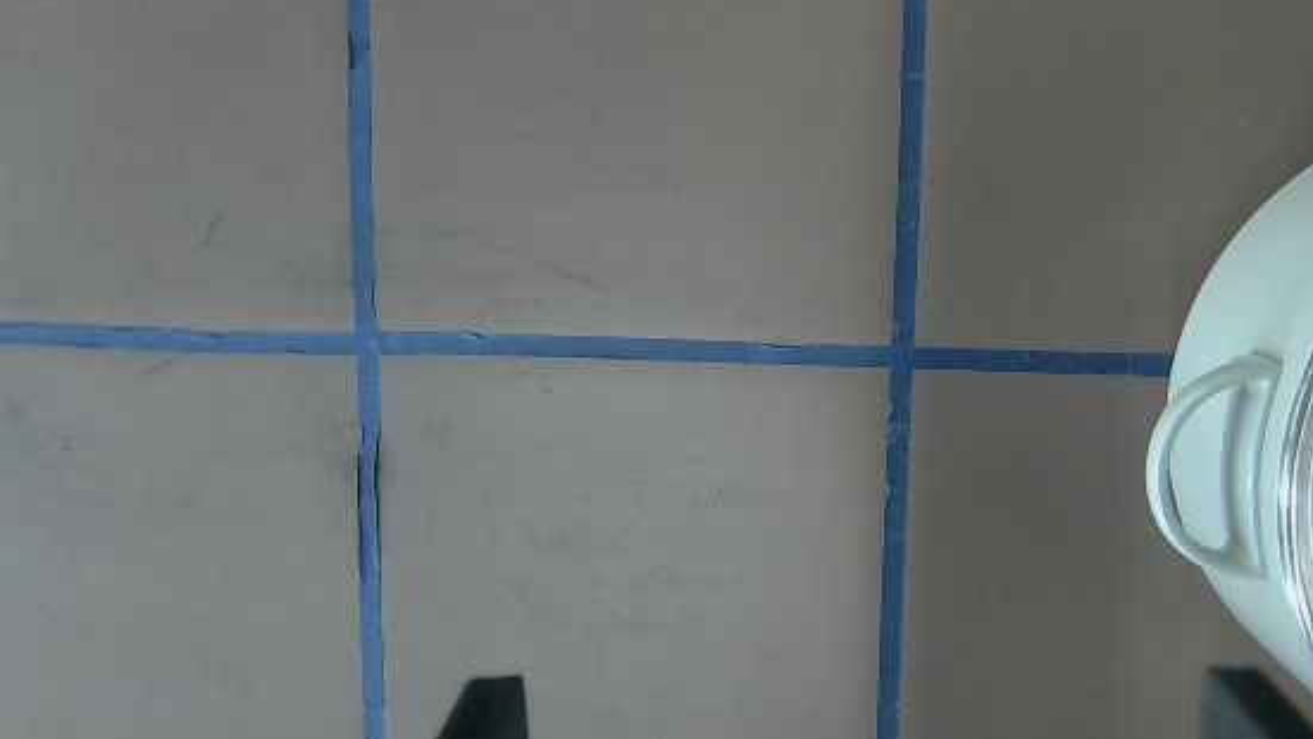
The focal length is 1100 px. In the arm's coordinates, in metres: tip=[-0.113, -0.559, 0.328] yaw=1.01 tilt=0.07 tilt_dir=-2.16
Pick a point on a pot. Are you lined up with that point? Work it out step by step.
Pot: at (1264, 494)
Spot straight below the gripper: (848, 356)
Gap right in the image ~ 0.129 m
Gap up in the image ~ -0.024 m
Image right, in the arm's axes = (cos(yaw), sin(yaw)) = (cos(1.01), sin(1.01)) = (0.532, 0.847)
Image up, in the arm's axes = (-sin(yaw), cos(yaw)) = (-0.847, 0.532)
Move = gap right * image right + gap up * image up = 0.129 * (0.532, 0.847) + (-0.024) * (-0.847, 0.532) = (0.089, 0.096) m
Target = tip + move = (-0.113, -0.559) + (0.089, 0.096) = (-0.024, -0.463) m
Length of the move = sqrt(0.089**2 + 0.096**2) = 0.131 m
Lined up (within 0.02 m)? 0.131 >= 0.02, so no
